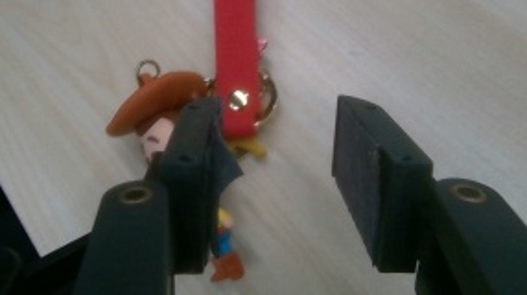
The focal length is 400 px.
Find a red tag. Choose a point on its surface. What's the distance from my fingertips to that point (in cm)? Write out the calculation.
Where the fingertips would meet: pixel (274, 124), depth ~ 11.2 cm
Red tag: pixel (236, 48), depth ~ 15.4 cm
Forward = object depth - fingertip depth = 15.4 - 11.2 = 4.2 cm
Right of the fingertips ~ -1.1 cm
Down from the fingertips ~ -2.7 cm
Distance = sqrt(forward**2 + right**2 + down**2) = sqrt(4.2**2 + (-1.1)**2 + (-2.7)**2) = 5.1 cm
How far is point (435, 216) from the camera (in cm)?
6.8
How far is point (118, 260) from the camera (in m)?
0.054
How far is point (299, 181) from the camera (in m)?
0.147
